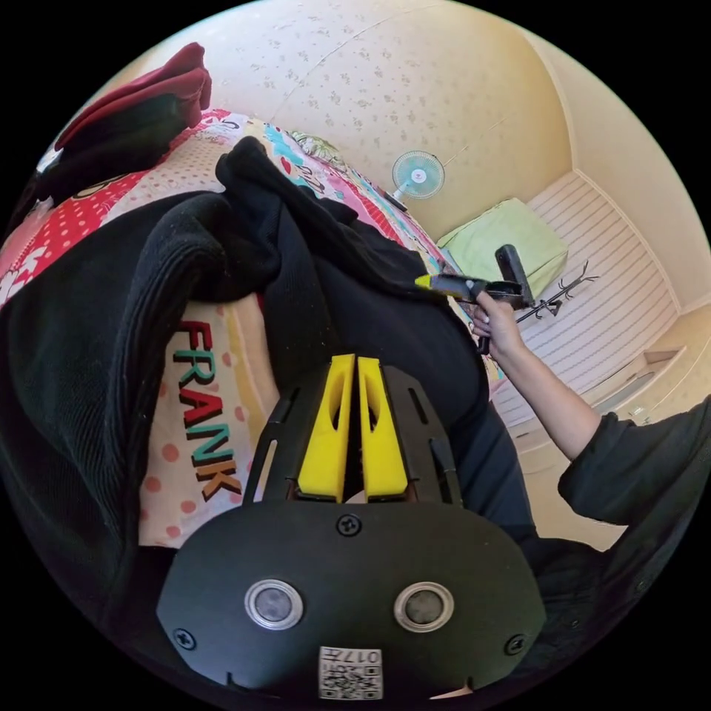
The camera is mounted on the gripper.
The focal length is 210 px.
Need depth of the point at (404, 452) from the camera. Answer: Around 2.8 inches
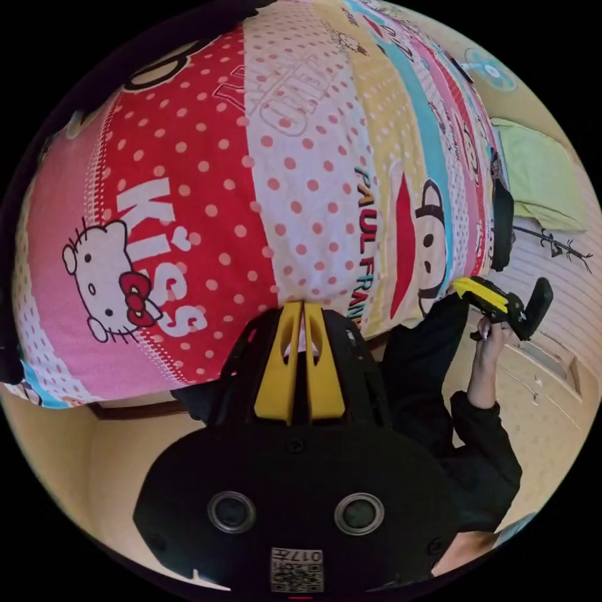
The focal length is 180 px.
Need depth of the point at (432, 408) from the camera. Answer: Around 11.7 inches
